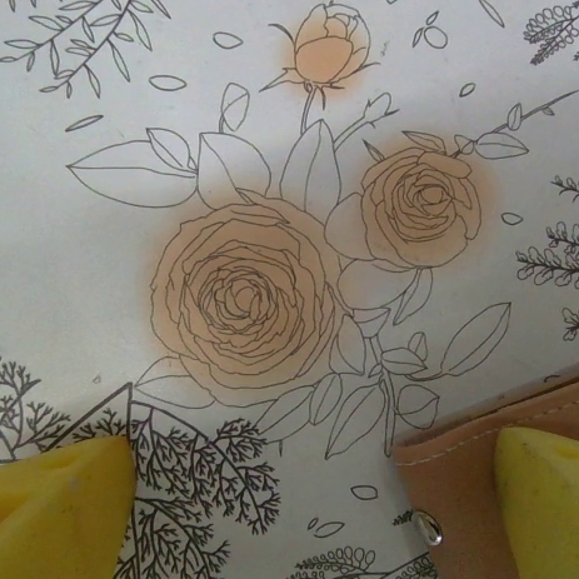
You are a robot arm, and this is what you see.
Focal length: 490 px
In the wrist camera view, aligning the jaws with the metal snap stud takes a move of 0.9 in to the right and 0.6 in down.
